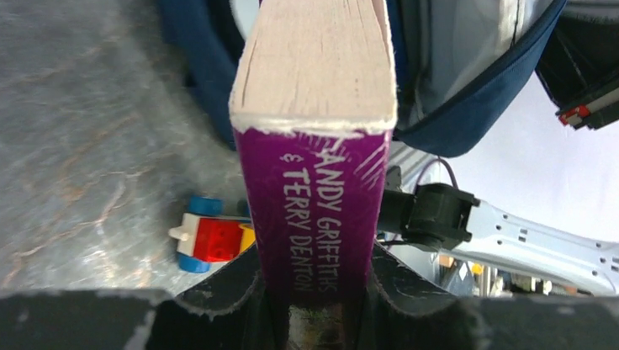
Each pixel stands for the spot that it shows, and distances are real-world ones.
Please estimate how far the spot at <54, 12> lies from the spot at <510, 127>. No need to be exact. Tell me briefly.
Close to 28 inches.
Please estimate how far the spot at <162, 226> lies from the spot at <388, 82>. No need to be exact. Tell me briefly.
Close to 11 inches.
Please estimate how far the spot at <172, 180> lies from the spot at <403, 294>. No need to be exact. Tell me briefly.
Close to 10 inches.
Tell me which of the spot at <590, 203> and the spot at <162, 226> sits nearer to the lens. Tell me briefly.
The spot at <162, 226>, I think.
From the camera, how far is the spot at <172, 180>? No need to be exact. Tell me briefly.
About 12 inches.
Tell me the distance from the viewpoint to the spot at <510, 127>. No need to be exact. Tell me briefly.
Maybe 27 inches.
